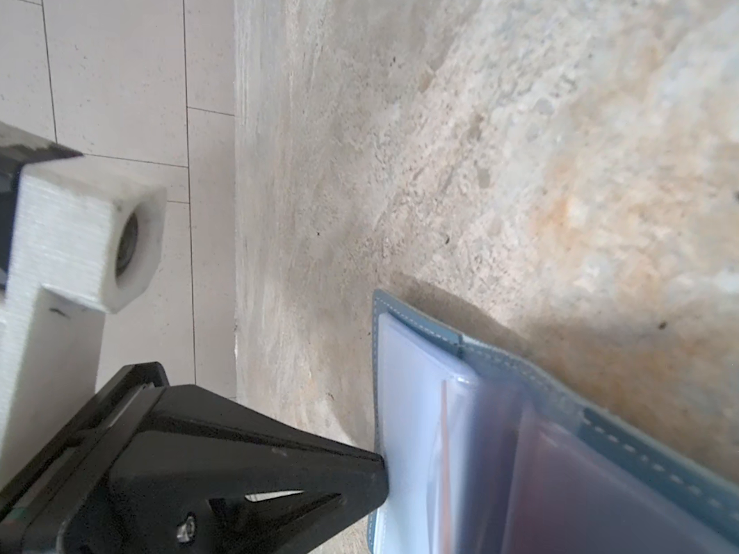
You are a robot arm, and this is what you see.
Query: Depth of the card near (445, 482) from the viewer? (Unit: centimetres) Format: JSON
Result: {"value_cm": 11.9}
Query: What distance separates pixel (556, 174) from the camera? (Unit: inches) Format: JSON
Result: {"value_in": 3.9}
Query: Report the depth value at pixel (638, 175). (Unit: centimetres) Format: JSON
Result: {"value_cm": 8.0}
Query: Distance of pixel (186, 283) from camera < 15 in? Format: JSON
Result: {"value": false}
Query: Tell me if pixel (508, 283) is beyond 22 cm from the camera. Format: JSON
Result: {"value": false}
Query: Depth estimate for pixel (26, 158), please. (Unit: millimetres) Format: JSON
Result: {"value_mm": 123}
